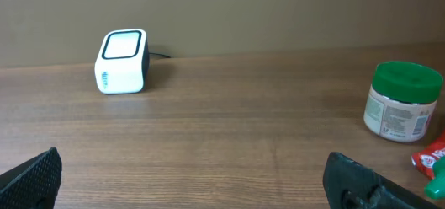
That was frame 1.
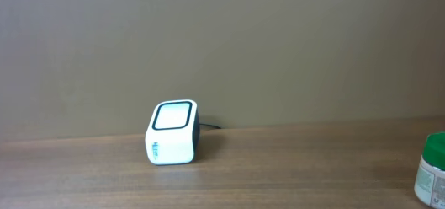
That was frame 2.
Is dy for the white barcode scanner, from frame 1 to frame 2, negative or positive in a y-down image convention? positive
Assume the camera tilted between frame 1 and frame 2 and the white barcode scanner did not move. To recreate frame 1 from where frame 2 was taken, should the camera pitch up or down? down
